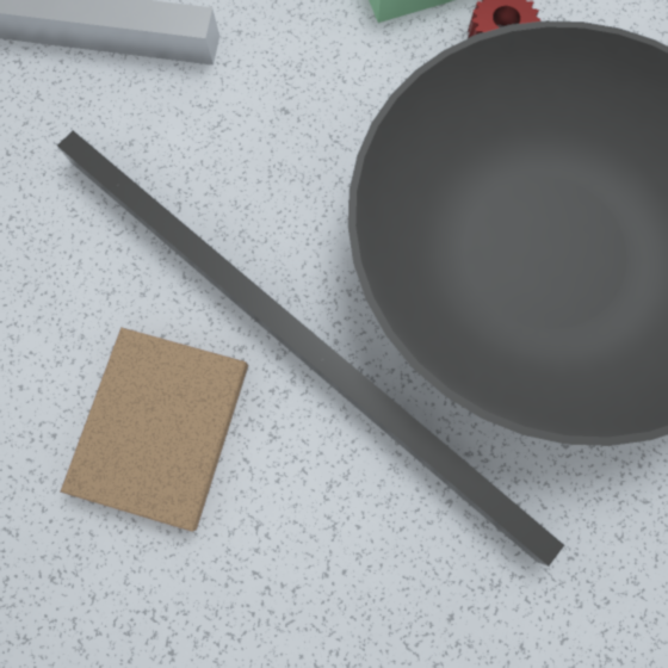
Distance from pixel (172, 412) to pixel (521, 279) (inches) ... 6.1
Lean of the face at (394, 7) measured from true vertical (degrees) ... 0
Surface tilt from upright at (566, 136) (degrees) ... 62
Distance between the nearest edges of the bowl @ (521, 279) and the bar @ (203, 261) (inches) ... 0.8
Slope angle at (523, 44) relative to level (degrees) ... 66
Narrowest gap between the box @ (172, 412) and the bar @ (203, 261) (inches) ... 0.6
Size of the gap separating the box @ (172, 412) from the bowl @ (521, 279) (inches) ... 2.3
